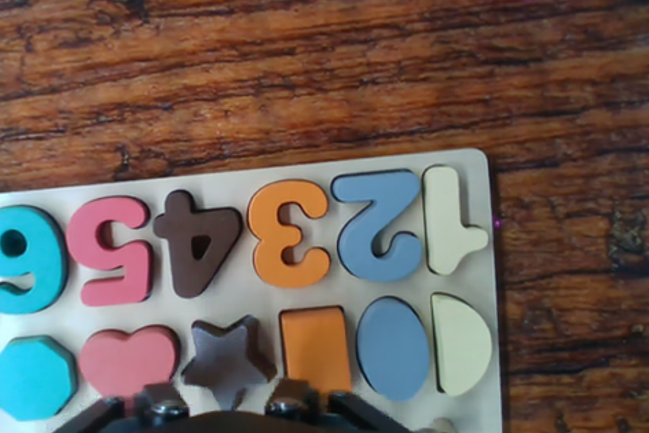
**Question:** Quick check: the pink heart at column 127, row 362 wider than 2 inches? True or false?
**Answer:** false

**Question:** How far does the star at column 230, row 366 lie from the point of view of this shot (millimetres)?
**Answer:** approx. 257 millimetres

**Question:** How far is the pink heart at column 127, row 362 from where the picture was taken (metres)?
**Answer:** approx. 0.260 metres

